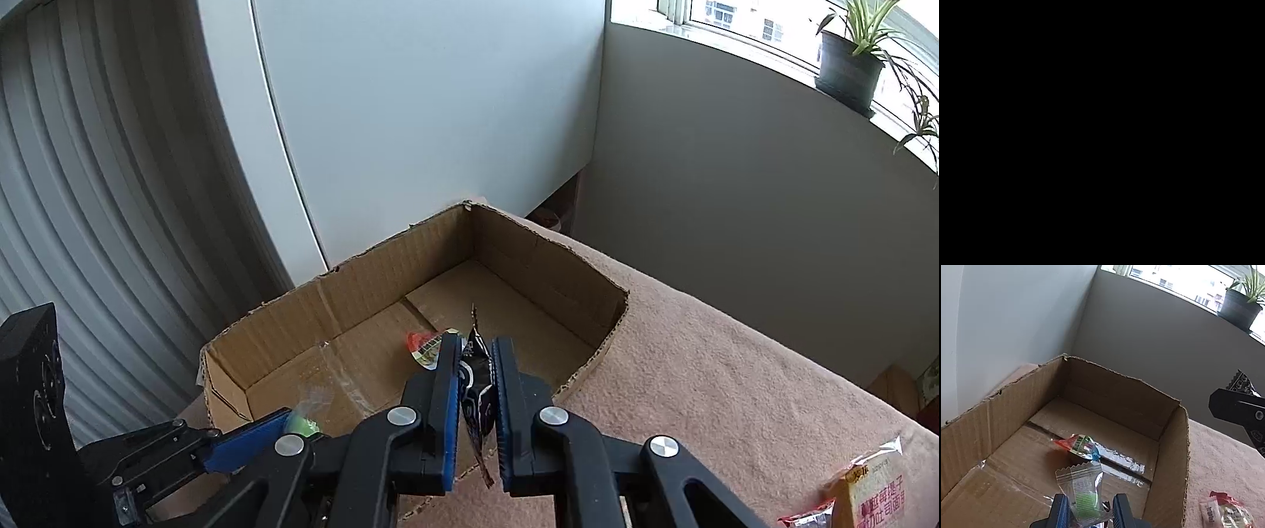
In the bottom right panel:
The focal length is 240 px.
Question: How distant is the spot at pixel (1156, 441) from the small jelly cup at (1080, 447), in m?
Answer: 0.124 meters

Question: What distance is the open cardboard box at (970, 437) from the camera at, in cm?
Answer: 16.7 centimeters

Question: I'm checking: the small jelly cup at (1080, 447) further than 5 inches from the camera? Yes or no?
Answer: Yes

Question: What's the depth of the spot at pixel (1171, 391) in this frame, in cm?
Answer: 84.7 centimeters

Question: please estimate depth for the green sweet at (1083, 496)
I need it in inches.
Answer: 4.6 inches

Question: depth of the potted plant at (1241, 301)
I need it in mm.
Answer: 673 millimeters

